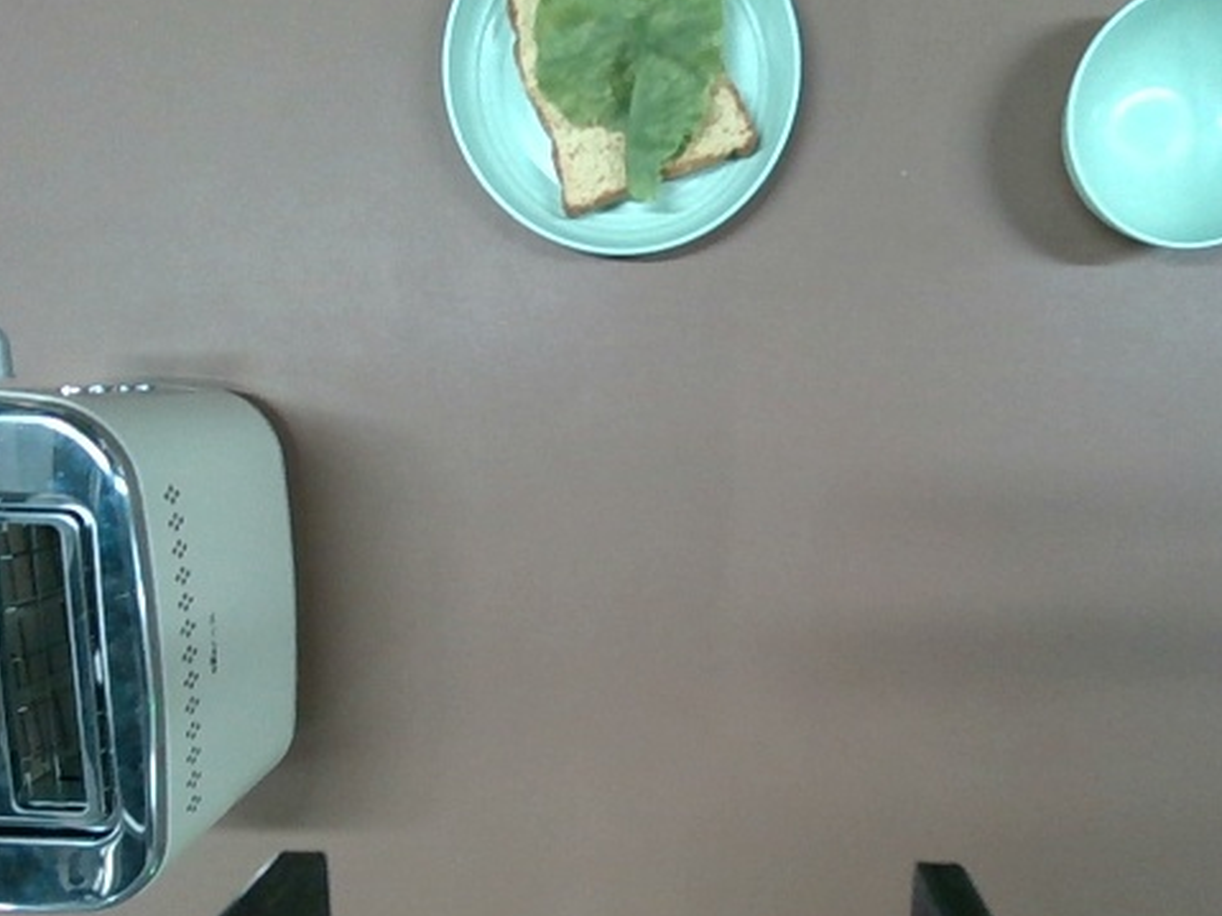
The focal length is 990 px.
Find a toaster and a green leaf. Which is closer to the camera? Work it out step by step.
Toaster: pixel (105, 519), depth ≈ 43.9 cm
Green leaf: pixel (628, 19), depth ≈ 53.2 cm
Comparison: 43.9 < 53.2
Closer to the camera: toaster
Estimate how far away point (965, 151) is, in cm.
57.0
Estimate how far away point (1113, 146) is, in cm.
54.9
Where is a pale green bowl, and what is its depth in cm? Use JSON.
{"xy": [1195, 128], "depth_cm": 54.9}
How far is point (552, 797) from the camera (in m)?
0.65
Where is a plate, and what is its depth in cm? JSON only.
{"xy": [503, 141], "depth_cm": 56.3}
